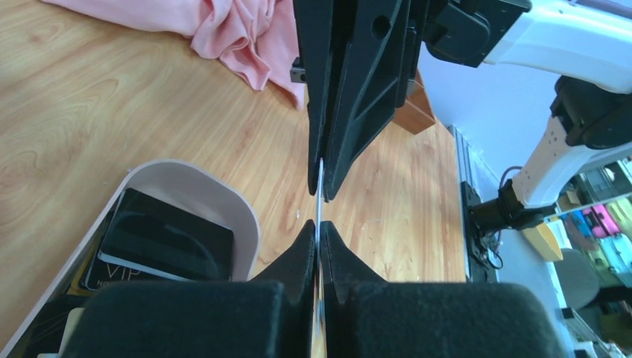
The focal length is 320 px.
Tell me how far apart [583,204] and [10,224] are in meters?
4.876

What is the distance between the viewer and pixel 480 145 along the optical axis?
0.918 metres

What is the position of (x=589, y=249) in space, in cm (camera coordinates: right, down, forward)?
(286.4, 71.9, 340.5)

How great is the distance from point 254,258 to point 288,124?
20.3cm

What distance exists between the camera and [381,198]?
47.0cm

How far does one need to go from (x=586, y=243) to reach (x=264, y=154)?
4.322 m

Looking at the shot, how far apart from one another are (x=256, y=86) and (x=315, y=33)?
0.791ft

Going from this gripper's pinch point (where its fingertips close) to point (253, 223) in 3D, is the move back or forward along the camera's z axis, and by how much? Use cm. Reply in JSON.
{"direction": "forward", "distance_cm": 9.9}

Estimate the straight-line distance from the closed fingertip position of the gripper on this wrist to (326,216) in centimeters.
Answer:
22.4

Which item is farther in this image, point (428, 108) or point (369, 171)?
point (428, 108)

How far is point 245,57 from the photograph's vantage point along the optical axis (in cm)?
37.1

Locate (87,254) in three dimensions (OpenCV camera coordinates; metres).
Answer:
(-0.132, 0.041, 0.179)

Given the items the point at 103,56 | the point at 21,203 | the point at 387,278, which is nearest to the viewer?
the point at 21,203

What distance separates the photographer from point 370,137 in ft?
0.608

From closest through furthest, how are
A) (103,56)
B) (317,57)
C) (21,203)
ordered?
1. (317,57)
2. (21,203)
3. (103,56)

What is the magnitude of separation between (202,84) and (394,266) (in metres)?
0.318

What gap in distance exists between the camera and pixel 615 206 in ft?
11.447

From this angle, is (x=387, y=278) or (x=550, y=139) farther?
(x=550, y=139)

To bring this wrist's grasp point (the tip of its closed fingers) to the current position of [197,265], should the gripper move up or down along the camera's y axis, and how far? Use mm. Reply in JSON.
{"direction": "down", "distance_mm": 40}

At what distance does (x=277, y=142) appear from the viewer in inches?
14.40

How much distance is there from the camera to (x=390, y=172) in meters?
0.519

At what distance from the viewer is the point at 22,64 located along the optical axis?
219 mm

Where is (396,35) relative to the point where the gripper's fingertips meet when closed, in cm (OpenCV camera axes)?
(3.8, -9.2, 1.1)

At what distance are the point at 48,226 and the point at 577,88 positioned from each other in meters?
0.518

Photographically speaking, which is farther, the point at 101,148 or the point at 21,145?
the point at 101,148

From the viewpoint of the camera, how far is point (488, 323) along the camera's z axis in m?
0.031

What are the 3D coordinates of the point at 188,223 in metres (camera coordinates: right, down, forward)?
(-0.099, 0.030, 0.238)
